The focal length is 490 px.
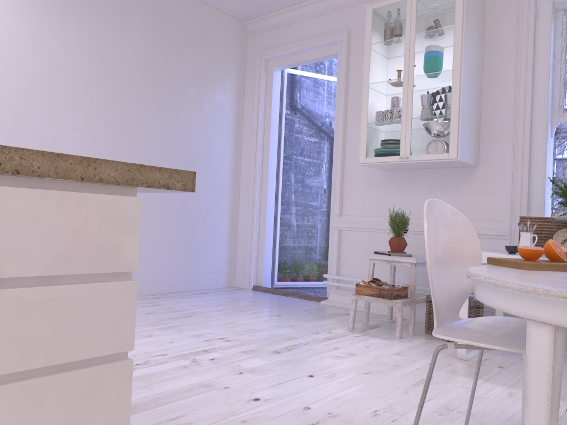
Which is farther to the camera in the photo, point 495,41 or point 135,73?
point 135,73

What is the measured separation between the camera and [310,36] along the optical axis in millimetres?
4885

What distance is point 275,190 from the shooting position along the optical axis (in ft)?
17.7

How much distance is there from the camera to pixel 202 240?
5.06 metres

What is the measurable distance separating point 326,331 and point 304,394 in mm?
1300

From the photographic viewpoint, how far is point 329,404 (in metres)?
2.03

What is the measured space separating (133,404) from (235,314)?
193 centimetres

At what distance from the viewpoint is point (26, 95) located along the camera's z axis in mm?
3731

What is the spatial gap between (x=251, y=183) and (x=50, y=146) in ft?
6.74

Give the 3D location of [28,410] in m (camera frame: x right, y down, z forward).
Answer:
(-0.42, 0.33, 0.82)

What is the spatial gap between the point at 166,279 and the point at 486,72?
333cm

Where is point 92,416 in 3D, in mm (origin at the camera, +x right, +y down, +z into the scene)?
(-352, 376, 905)

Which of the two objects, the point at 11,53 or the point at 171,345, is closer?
the point at 171,345

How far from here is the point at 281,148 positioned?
5.38 meters

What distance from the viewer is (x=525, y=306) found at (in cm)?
111

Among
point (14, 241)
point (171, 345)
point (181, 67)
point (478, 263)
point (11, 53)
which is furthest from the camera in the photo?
point (181, 67)

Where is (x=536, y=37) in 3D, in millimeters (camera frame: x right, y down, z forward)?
(1829, -1264, 3553)

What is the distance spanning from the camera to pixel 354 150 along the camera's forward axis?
14.7 ft

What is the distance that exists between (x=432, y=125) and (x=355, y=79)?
3.86 feet

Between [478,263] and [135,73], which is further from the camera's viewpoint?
[135,73]

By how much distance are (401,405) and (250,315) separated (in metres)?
1.93

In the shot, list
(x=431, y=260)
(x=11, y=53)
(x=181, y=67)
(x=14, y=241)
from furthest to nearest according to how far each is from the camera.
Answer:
(x=181, y=67), (x=11, y=53), (x=431, y=260), (x=14, y=241)

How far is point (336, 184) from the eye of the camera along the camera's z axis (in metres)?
4.57
